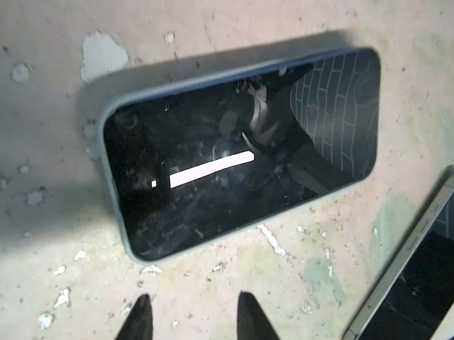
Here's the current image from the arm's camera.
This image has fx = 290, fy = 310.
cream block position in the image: Not in view.
